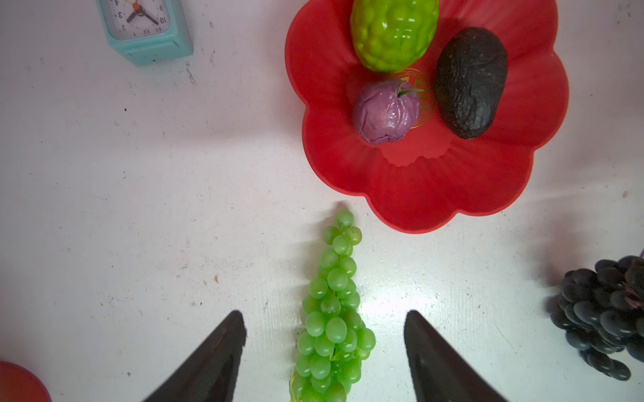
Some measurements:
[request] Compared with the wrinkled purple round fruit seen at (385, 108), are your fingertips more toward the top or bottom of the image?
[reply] Bottom
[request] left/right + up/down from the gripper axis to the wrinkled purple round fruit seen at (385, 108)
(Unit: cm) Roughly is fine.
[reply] Right: 5cm, then up: 7cm
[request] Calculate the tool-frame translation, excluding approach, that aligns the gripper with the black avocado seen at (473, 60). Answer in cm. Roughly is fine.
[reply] Right: 13cm, then up: 10cm
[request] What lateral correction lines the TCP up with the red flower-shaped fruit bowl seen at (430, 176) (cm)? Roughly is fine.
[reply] Right: 11cm
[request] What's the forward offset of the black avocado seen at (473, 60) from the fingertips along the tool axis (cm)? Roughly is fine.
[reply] Approximately 16cm
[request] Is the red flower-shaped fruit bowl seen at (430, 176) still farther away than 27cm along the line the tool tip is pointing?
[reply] No
